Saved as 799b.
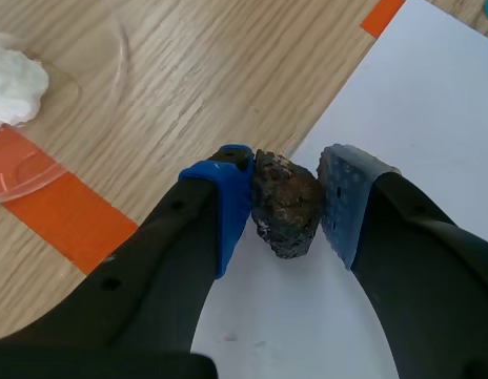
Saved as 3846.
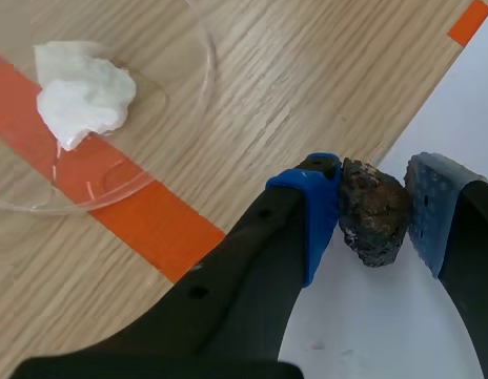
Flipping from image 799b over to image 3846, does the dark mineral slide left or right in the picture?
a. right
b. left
a
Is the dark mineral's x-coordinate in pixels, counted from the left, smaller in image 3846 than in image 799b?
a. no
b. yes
a
